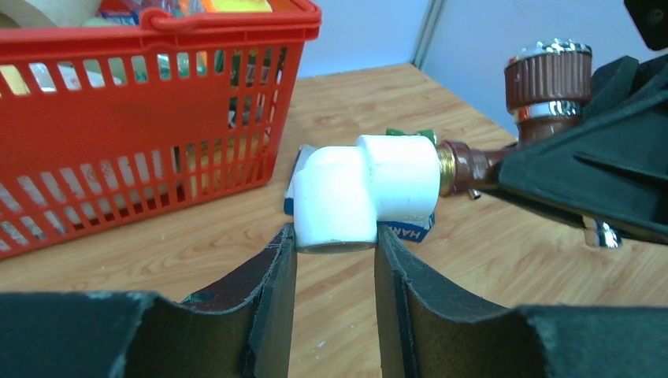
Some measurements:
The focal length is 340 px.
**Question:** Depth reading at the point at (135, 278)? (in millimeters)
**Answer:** 353

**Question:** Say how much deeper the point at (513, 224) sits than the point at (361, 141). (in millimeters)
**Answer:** 376

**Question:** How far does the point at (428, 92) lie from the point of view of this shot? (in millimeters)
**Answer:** 785

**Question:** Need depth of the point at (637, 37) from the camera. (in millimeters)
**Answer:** 560

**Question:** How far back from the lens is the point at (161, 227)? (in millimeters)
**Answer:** 401

